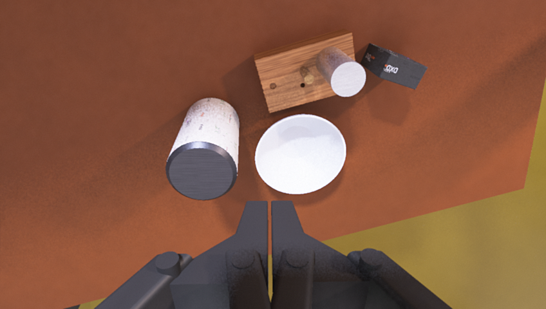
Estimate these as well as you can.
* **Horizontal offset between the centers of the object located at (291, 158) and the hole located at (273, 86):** 9 cm
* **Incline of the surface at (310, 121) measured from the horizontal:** 47°
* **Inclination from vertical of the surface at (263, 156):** 36°
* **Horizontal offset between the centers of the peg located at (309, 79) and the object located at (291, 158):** 10 cm
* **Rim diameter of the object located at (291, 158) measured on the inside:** 11 cm
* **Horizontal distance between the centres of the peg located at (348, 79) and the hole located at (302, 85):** 4 cm
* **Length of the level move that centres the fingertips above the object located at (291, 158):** 15 cm
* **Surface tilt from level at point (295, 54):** 0°
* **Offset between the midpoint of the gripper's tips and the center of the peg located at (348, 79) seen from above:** 9 cm
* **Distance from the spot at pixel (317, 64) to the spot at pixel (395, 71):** 8 cm
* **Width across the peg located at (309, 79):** 1 cm
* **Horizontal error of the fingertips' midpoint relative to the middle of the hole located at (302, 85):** 7 cm
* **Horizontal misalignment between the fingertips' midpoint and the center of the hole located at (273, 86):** 5 cm
